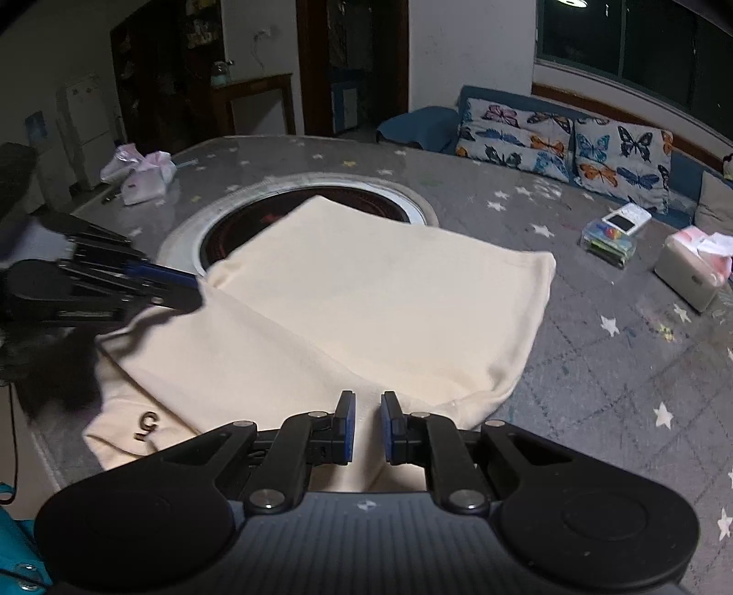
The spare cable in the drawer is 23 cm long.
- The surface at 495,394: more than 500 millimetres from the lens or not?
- no
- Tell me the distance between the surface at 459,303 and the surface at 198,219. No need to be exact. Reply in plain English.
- From the surface at 459,303 to the surface at 198,219 it is 350 millimetres.
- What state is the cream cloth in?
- It is loosely spread out and rumpled.
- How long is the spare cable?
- 23 cm
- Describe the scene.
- A cream cloth lies on a dark grey table with a star pattern, with one black gripper in front and another at the left. A small clear box with a white device on it and a tissue box sit to the right. Behind the table are a blue sofa with butterfly cushions, a doorway and a dark window.
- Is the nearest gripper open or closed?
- Slightly open
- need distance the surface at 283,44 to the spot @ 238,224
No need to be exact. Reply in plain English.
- Taking depth into account, the surface at 283,44 and the spot @ 238,224 are 2512 millimetres apart.
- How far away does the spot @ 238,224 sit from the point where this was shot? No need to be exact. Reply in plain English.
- Along the camera's viewing axis, the spot @ 238,224 is 382 millimetres out.
